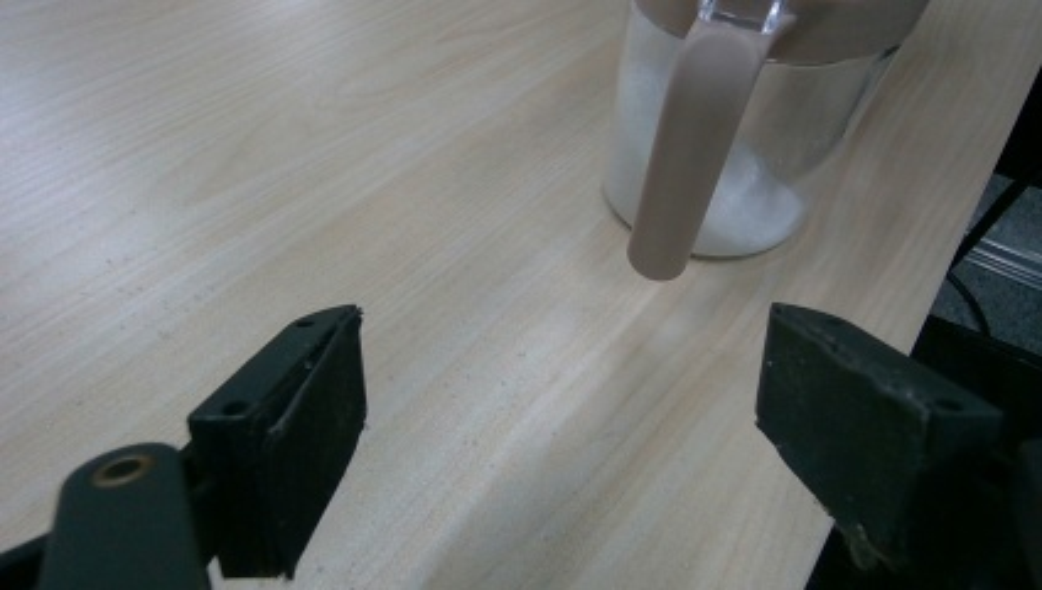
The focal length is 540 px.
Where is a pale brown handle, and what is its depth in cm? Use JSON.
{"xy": [721, 55], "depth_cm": 11.5}
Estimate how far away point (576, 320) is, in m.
0.179
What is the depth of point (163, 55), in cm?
28.3
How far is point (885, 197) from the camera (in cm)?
21.9
